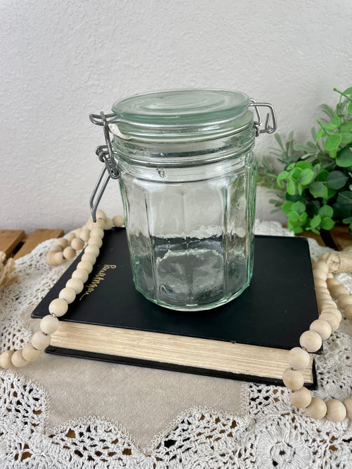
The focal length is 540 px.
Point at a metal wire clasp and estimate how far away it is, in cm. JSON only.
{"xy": [107, 161], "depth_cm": 38.4}
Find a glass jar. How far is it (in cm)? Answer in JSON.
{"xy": [185, 192], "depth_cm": 38.8}
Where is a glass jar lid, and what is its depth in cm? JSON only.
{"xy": [181, 114], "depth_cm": 33.8}
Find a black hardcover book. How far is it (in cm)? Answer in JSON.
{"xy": [192, 333], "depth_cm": 38.0}
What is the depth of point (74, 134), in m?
0.566
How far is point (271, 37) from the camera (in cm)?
49.8
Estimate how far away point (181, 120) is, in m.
0.337
